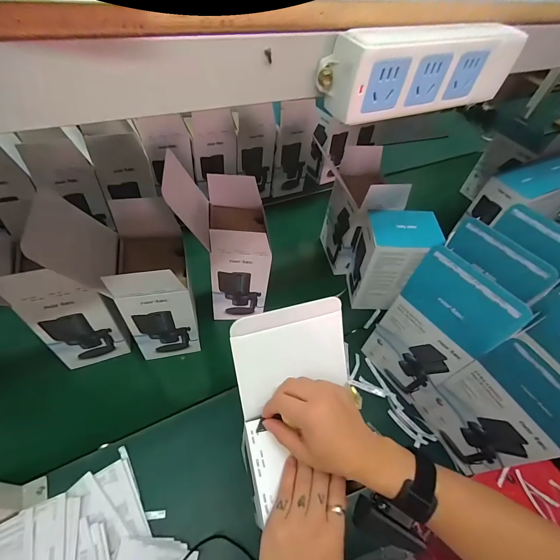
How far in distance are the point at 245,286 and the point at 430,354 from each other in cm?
37.2

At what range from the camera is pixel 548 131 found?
1535mm

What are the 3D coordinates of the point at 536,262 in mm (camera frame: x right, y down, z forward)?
(355, -25, 430)

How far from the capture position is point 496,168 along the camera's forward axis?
3.269 feet

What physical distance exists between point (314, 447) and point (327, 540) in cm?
8.4

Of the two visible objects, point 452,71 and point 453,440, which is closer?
point 452,71

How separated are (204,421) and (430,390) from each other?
42.0 cm

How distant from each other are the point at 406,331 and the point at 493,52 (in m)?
0.428

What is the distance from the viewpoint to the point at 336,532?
322mm

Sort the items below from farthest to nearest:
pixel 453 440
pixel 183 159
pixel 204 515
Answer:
1. pixel 183 159
2. pixel 453 440
3. pixel 204 515

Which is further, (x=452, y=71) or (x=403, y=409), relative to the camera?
(x=403, y=409)

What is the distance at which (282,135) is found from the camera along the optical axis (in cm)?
87.0

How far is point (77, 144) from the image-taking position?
633 millimetres

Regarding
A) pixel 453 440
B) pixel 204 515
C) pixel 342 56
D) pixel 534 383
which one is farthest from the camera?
pixel 453 440

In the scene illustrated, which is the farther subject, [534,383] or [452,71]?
[534,383]

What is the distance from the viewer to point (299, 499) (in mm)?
334

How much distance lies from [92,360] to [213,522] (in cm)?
38.8

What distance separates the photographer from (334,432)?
33.8cm

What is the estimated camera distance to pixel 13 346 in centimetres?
71.4

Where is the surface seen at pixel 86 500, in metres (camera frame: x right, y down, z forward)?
(-0.301, 0.343, 0.489)

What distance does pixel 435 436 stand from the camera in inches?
24.40

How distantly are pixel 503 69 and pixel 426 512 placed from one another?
0.407 m

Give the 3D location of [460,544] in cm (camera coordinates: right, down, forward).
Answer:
(17.9, 26.3, 31.1)
